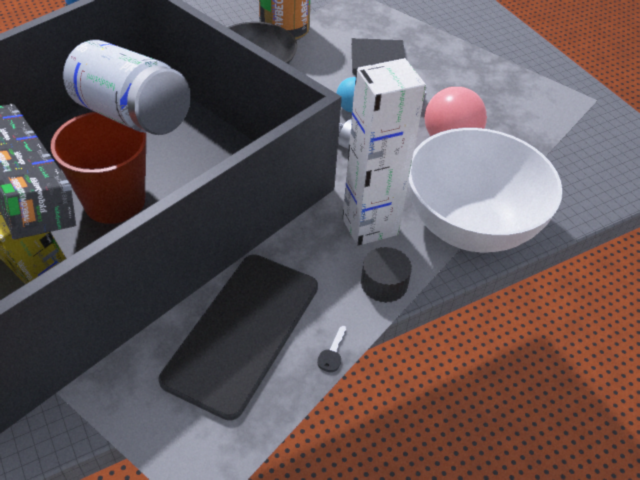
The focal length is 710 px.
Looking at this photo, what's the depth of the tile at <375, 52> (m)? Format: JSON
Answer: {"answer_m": 0.89}
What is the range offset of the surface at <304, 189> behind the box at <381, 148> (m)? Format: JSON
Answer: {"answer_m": 0.09}
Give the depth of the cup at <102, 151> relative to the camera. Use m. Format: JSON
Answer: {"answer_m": 0.70}
